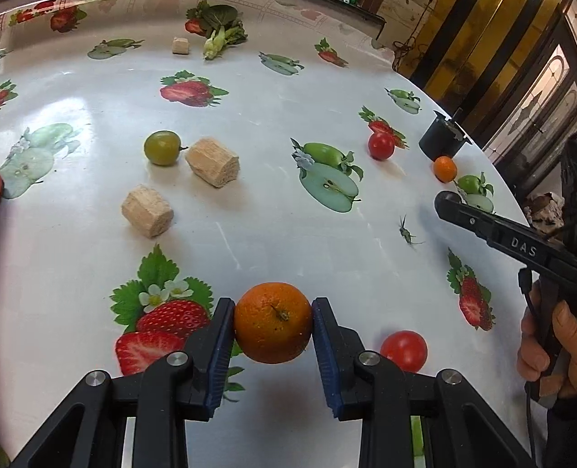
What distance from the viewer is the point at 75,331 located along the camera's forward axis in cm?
10.8

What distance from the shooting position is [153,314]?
0.132 m

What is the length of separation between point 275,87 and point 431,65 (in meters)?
1.245

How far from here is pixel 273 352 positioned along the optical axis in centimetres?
10.5

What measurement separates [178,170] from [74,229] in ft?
0.287

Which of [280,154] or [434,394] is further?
[280,154]

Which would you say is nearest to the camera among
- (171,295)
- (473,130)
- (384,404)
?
(384,404)

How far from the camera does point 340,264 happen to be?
196 mm

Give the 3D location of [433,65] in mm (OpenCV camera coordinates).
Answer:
(735, -829, 1068)

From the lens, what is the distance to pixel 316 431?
0.125 m

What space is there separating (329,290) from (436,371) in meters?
0.108

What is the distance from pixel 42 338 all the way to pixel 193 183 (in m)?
0.145

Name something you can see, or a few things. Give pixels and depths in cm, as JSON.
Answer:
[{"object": "green plum", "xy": [162, 147], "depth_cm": 17.4}, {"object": "red tomato", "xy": [403, 350], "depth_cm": 14.6}]

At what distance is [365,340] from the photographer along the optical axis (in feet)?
0.550

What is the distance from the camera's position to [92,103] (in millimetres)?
204

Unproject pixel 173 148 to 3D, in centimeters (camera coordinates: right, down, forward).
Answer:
(-8.0, -6.0, 17.9)

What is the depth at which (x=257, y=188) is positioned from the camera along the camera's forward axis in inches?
8.24

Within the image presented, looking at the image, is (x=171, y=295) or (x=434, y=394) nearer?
(x=434, y=394)
